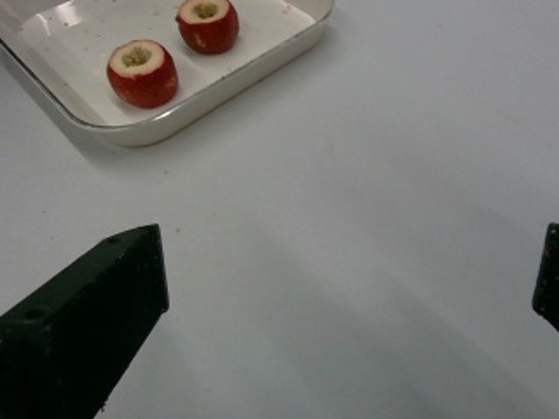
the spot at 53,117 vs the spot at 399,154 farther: the spot at 53,117
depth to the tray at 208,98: 0.173 m
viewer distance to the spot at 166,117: 0.164 m
